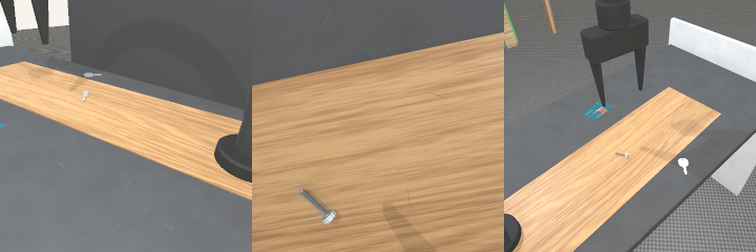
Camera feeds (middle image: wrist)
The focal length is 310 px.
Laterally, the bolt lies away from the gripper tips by 5.6 centimetres left.
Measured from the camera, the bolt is 24.7 centimetres away.
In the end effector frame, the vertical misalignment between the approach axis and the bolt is 7.1 centimetres down.
